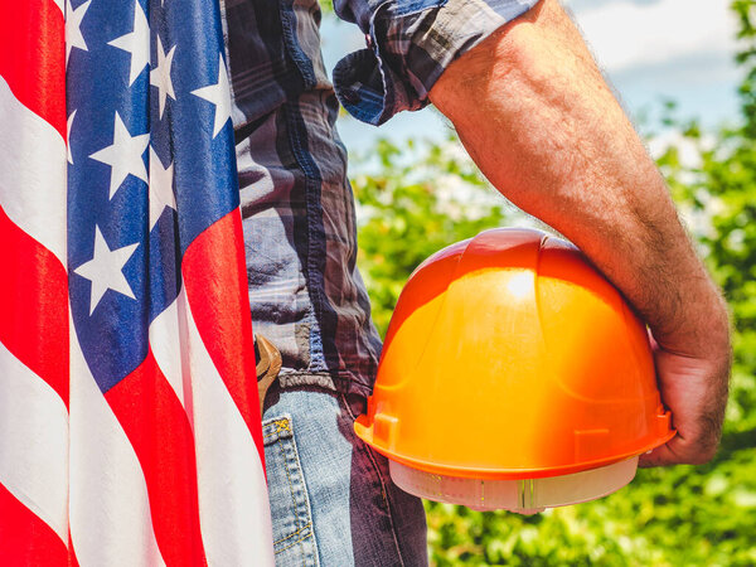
Tell me the distance from the camera to point (489, 382).
A. 81.2 centimetres B. 241.4 centimetres C. 140.0 centimetres D. 416.3 centimetres
A
Tell me the distance from the camera to the orange hard hat.
A. 469.0 centimetres B. 261.3 centimetres C. 81.1 centimetres D. 145.5 centimetres
C
Tell me the distance from the camera to point (503, 296).
A. 40.5 centimetres B. 82.6 centimetres C. 168.7 centimetres D. 19.8 centimetres
B
